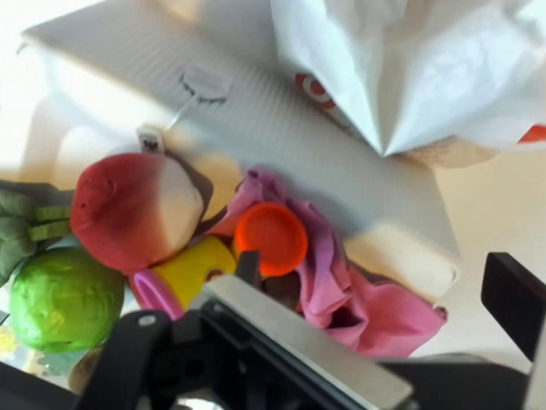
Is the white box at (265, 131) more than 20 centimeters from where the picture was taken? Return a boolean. true
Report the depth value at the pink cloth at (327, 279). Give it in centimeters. 30.2 centimeters
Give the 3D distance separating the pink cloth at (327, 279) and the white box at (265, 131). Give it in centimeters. 11.9 centimeters
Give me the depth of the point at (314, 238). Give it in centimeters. 30.4 centimeters
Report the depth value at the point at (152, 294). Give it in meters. 0.270 meters
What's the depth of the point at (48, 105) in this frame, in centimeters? 29.2 centimeters
